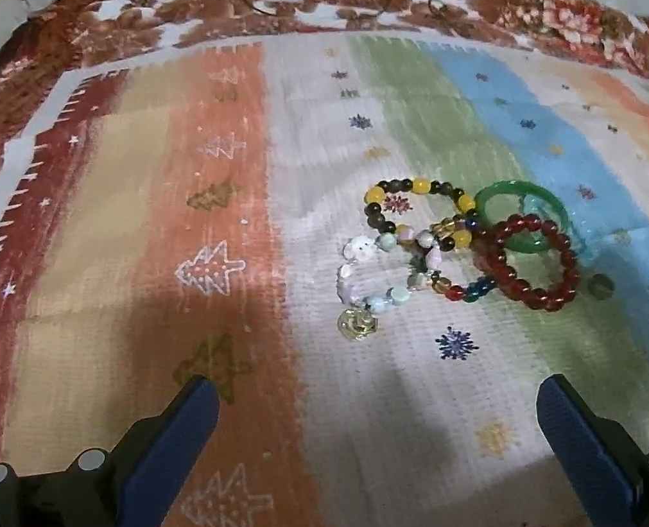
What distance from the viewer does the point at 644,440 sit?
0.513 feet

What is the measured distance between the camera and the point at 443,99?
394 mm

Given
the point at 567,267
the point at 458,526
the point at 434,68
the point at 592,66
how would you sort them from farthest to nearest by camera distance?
the point at 592,66 → the point at 434,68 → the point at 567,267 → the point at 458,526

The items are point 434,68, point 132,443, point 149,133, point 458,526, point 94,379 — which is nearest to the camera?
point 132,443

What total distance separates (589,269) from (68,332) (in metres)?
0.358

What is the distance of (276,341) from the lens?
0.206 m

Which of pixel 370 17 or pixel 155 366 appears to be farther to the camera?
pixel 370 17

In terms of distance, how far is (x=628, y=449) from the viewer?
59 millimetres

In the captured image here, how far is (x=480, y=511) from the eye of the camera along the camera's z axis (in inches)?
5.67

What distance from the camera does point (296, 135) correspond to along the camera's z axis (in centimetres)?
33.2

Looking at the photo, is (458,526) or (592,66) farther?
(592,66)

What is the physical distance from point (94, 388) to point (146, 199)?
5.92 inches

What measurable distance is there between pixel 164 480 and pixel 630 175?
1.522 feet

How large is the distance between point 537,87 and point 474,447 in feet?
1.596

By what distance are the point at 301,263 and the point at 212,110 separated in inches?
8.58

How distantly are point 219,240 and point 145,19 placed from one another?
0.578 metres

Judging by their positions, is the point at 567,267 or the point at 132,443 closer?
the point at 132,443

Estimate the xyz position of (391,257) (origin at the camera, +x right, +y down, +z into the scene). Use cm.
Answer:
(4.2, -0.4, 24.7)

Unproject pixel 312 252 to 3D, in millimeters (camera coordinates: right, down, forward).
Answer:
(-8, -7, 247)

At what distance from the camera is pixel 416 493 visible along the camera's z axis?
152 mm

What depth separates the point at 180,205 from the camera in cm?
27.4

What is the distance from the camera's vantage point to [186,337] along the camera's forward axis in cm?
20.6

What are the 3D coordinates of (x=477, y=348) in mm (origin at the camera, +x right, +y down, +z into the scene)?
(84, 47, 203)
